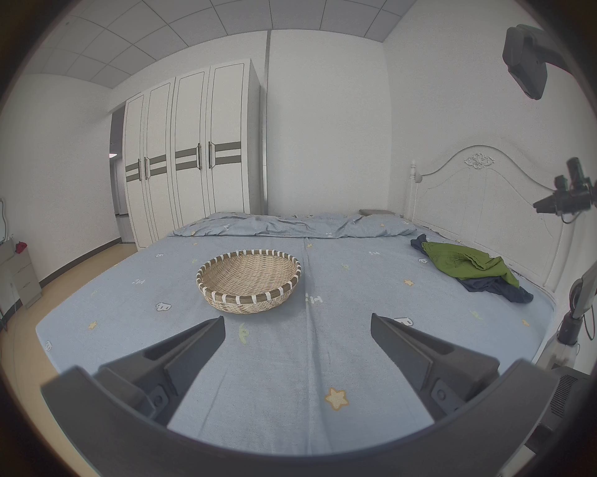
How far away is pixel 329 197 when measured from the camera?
6.134 feet

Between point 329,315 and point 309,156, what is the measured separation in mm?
1770

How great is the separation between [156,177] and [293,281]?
5.918 feet

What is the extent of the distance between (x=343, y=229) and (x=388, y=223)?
34.0 cm

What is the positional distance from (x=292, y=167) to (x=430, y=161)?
138.6cm

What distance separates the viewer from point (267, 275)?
50.2 cm

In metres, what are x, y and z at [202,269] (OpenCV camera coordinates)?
(-0.258, 0.081, 0.394)

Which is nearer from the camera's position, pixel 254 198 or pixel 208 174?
pixel 208 174

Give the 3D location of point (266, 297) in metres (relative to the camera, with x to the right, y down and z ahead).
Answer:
(-0.060, 0.113, 0.299)

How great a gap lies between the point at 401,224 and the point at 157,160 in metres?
2.192

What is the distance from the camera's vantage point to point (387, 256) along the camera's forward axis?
25.70 inches

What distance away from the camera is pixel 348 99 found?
1480mm

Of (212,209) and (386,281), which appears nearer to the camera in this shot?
(386,281)

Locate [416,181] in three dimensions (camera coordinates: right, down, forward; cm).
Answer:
(109.4, -52.8, 123.7)

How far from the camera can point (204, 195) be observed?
1325 millimetres

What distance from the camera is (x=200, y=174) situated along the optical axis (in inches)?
49.56

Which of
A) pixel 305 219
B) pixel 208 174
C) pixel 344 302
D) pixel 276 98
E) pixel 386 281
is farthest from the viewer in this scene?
pixel 276 98

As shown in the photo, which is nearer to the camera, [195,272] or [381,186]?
[195,272]

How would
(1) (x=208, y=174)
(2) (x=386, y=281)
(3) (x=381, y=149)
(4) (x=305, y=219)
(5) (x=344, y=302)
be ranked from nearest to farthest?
(5) (x=344, y=302)
(2) (x=386, y=281)
(4) (x=305, y=219)
(1) (x=208, y=174)
(3) (x=381, y=149)

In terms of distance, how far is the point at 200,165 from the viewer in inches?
48.48

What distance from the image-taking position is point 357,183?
1.822m

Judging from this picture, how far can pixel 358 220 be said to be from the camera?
40.64 inches

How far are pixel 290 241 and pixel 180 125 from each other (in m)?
1.512
